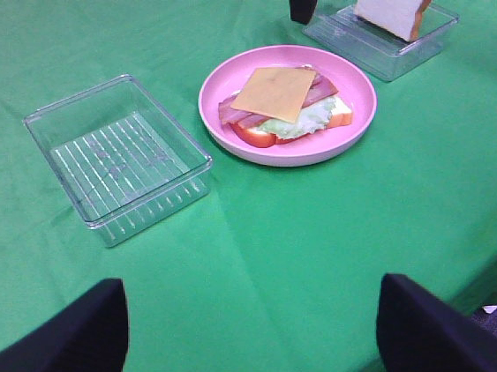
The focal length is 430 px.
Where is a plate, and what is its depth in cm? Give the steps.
Pixel: (320, 145)
Opposite edges: (199, 105), (375, 105)
Size in the image = 375 - 199 = 176 px
True size ≈ 20.8 cm
Depth = focal length × true size / size in the image = 430 × 20.8 / 176 = 50.8 cm
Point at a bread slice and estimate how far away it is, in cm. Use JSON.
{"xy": [400, 17], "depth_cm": 62.5}
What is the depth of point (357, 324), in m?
0.370
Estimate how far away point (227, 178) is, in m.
0.481
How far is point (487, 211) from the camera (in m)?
0.442
